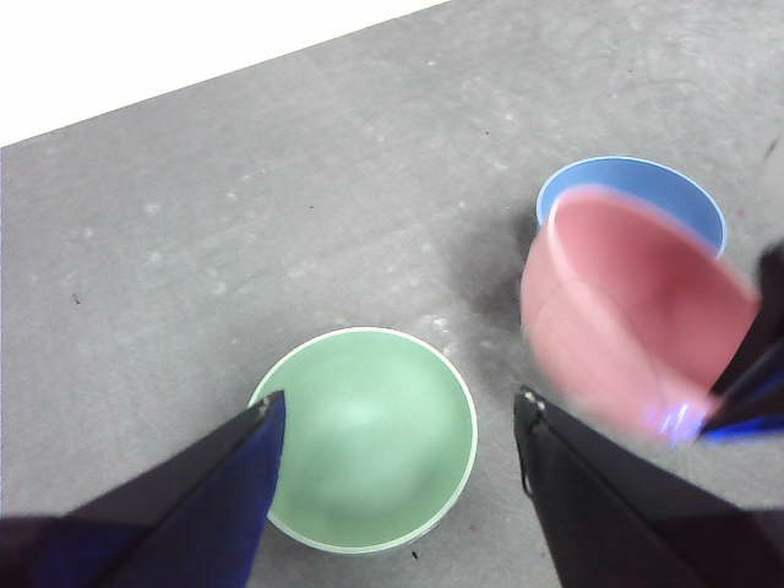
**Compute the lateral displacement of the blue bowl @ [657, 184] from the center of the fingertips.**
8.9 inches to the right

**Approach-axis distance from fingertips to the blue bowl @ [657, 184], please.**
~15.0 inches

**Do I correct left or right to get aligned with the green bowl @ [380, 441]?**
left

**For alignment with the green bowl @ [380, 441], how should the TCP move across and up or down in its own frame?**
0.6 inches to the left, 6.9 inches down

